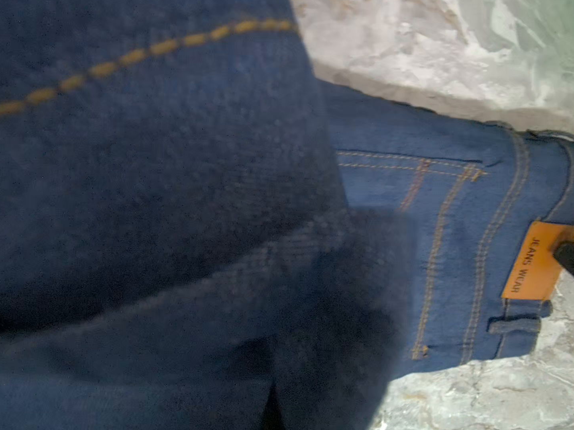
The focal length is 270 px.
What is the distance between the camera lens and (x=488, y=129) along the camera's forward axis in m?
0.208

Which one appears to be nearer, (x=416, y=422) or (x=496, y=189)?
(x=496, y=189)

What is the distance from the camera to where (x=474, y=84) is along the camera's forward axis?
0.214 m

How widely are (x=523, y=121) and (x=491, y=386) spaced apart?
0.826ft

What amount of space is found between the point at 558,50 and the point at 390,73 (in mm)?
159

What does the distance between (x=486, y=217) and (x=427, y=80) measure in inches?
4.53

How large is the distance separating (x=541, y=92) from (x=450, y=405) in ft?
0.955

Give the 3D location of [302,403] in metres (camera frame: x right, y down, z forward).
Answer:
(0.004, 0.045, 0.067)

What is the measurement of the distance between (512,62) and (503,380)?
294 mm

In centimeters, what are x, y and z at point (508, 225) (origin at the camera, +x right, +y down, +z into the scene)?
(19.1, 0.8, 22.2)

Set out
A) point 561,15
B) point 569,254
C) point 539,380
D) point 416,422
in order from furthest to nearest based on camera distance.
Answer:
point 539,380, point 416,422, point 561,15, point 569,254

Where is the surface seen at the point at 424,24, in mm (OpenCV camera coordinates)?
(102, -132, 200)

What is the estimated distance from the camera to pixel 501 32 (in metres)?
0.212

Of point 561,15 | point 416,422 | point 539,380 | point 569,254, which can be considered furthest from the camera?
point 539,380

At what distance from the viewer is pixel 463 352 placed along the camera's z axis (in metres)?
0.247

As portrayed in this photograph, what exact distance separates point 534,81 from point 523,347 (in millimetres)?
239

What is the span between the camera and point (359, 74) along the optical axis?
196 mm

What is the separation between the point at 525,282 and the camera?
242mm

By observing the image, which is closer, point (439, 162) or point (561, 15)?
point (439, 162)

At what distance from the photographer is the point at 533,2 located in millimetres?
213

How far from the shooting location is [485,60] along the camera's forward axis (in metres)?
0.213

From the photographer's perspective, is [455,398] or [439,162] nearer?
[439,162]

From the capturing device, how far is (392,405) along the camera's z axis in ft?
0.821
